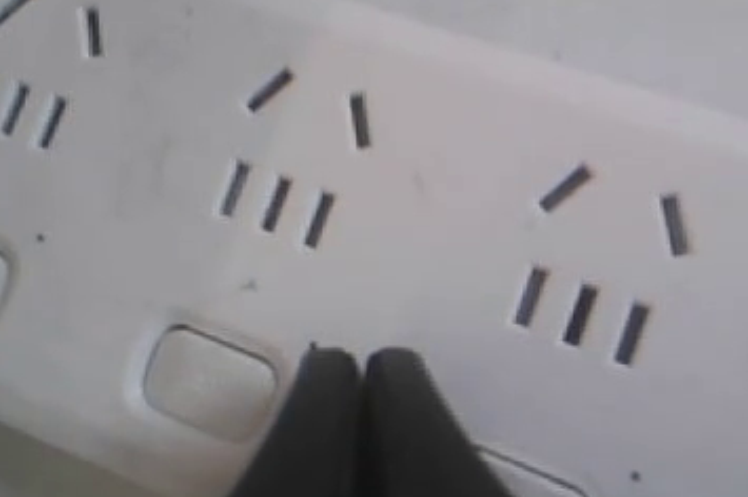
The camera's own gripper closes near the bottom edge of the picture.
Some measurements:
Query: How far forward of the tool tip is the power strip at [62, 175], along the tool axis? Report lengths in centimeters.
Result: 2.5cm
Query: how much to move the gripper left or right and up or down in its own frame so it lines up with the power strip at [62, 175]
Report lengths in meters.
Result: 0.035m to the left, 0.030m up
